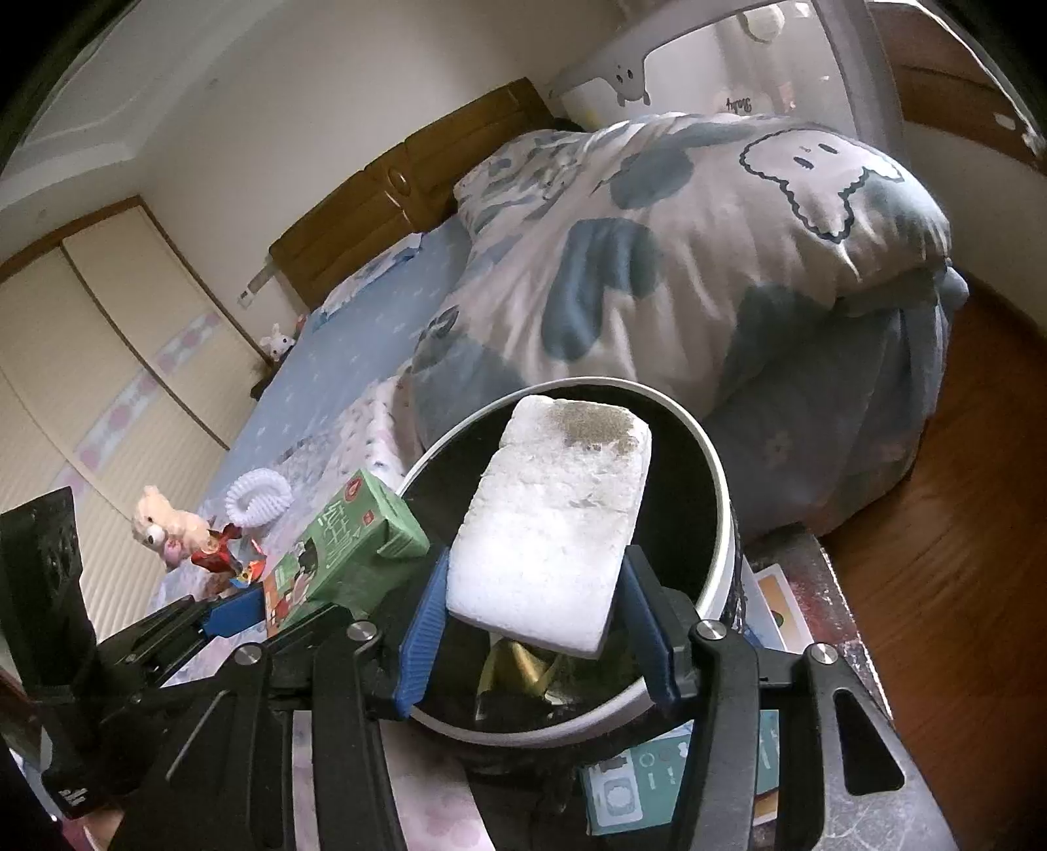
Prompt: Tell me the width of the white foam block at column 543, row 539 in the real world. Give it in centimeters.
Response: about 4.8 cm

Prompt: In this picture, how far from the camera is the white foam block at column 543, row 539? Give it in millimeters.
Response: about 109 mm

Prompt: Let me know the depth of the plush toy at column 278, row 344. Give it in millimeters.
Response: about 1990 mm

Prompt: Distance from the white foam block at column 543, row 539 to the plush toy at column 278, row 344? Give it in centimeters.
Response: about 249.8 cm

